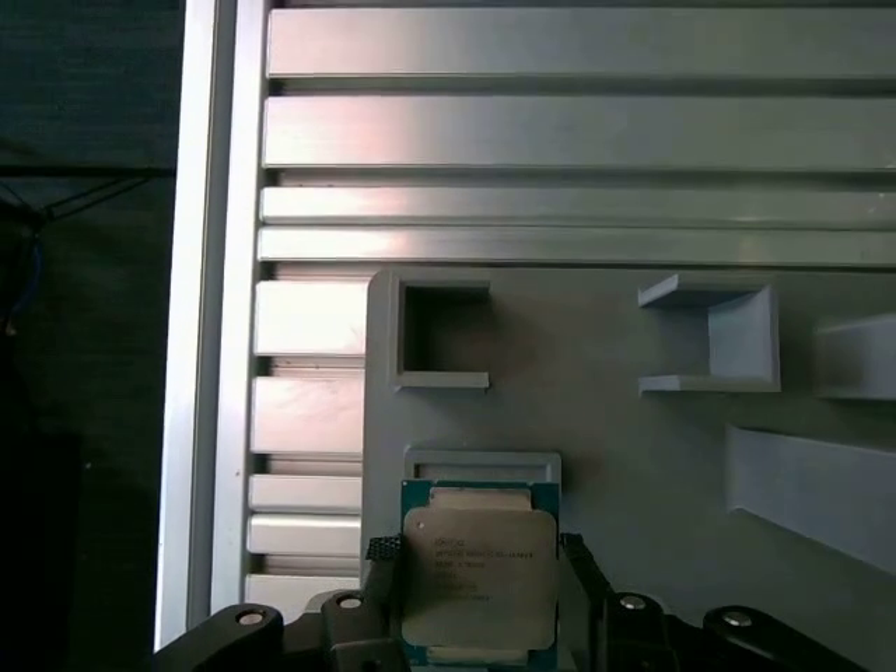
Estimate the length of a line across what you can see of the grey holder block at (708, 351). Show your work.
Real size ≈ 3.5 cm
Endpoints: (708, 283), (709, 390)
Apparent size = sqrt((709 - 708)^2 + (390 - 283)^2) = 107 px
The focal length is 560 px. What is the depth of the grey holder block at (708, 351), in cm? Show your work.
Depth = focal length * real size / apparent size = 560 * 3.5 / 107 = 18.3 cm
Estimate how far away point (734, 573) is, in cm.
21.1
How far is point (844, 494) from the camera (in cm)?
15.1
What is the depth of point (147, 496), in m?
1.062
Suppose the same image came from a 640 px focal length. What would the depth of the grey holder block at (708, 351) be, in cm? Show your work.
Depth = focal length * real size / apparent size = 640 * 3.5 / 107 = 20.9 cm
